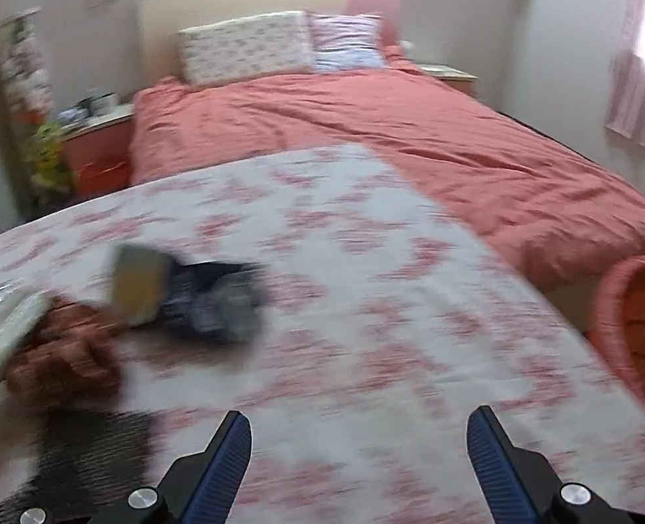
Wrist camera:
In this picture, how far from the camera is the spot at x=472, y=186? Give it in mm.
945 millimeters
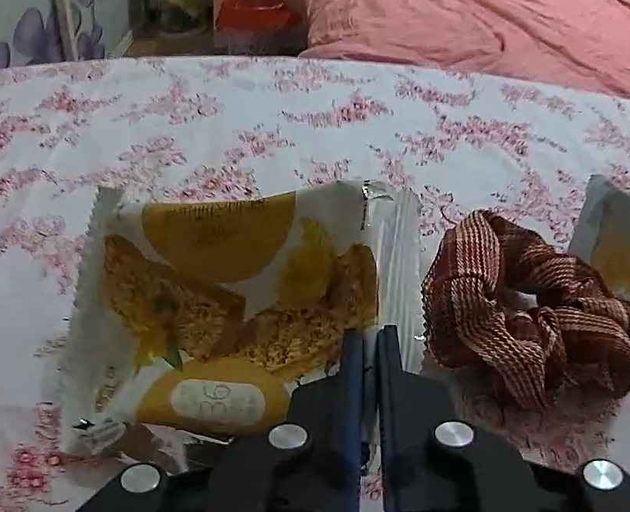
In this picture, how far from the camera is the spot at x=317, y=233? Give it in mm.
139 millimeters
